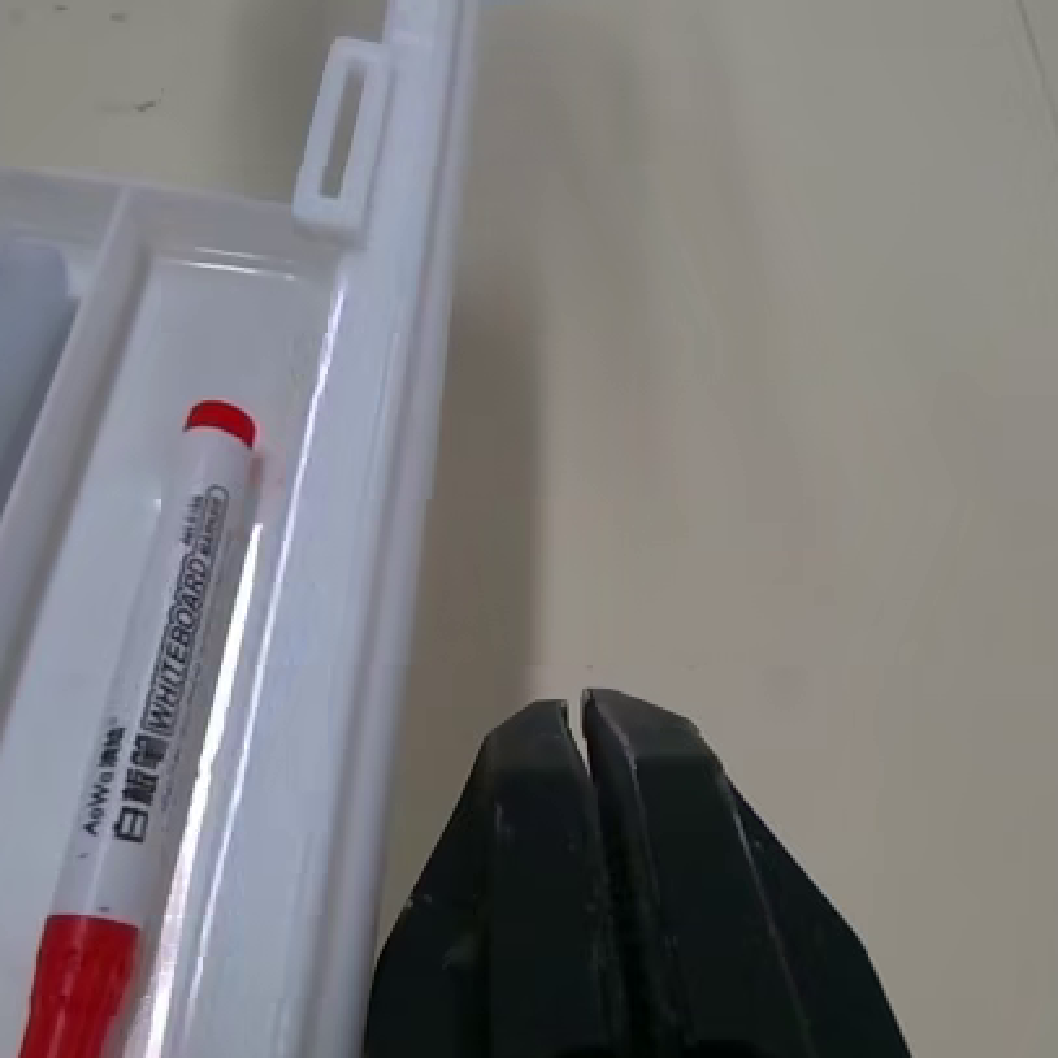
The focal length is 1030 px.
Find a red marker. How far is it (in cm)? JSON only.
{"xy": [110, 895], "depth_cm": 14.6}
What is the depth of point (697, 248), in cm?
25.2
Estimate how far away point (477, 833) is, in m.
0.076
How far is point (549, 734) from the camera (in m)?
0.084
